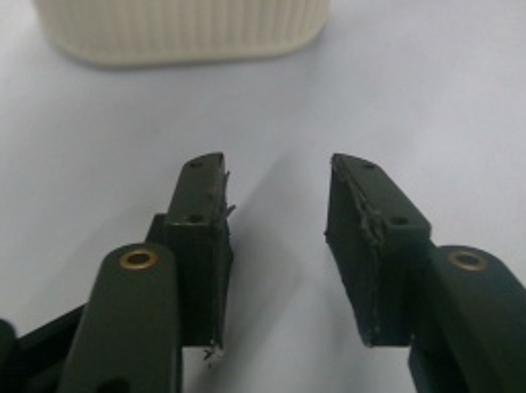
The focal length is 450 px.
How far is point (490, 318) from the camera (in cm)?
6.0
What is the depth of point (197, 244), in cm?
7.8
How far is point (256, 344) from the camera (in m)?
0.112
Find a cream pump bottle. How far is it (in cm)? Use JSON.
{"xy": [181, 5], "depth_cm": 12.9}
